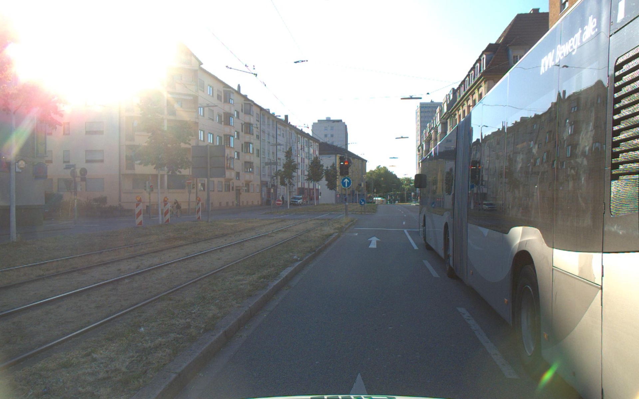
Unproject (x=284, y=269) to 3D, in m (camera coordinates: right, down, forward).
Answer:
(-0.76, 1.31, 10.17)

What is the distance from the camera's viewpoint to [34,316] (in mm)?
6728

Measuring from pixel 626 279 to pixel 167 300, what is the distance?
6184 millimetres

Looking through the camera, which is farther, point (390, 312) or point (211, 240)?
point (211, 240)

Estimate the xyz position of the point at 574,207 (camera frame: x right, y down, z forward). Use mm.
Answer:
(1736, 77, 3732)

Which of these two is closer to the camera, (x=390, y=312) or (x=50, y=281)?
(x=390, y=312)

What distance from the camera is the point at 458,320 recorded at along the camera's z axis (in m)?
6.83

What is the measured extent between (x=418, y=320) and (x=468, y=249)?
2.06 meters

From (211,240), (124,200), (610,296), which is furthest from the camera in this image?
(124,200)

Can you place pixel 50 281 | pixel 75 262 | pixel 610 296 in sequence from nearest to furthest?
pixel 610 296 → pixel 50 281 → pixel 75 262

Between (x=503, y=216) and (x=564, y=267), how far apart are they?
2.02 metres

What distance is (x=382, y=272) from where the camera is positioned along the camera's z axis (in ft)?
36.0

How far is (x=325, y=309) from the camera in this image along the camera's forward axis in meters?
7.36

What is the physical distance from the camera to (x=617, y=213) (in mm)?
3041

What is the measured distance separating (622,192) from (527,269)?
2.26 meters

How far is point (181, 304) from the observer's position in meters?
7.00

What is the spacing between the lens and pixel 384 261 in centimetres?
1280

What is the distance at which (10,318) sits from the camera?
6.63 m

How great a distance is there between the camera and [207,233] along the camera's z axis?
884 inches

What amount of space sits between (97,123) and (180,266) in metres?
48.8

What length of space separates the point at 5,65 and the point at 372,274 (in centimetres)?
1211

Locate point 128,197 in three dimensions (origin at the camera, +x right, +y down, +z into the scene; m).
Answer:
(-20.07, 0.06, 54.94)
